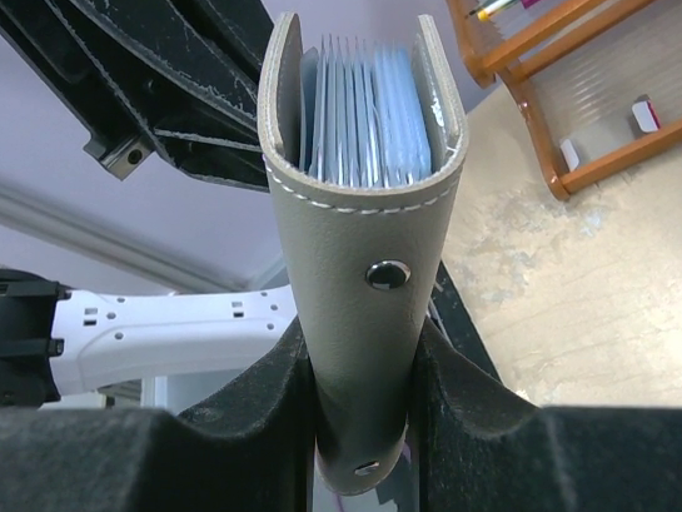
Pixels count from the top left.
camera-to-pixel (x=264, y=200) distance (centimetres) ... 69.8
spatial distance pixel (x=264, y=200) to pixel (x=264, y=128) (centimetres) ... 63.1
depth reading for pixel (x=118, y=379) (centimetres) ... 37.0
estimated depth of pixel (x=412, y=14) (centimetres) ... 55.3
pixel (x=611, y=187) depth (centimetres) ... 43.9
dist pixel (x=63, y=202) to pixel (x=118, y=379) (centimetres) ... 35.3
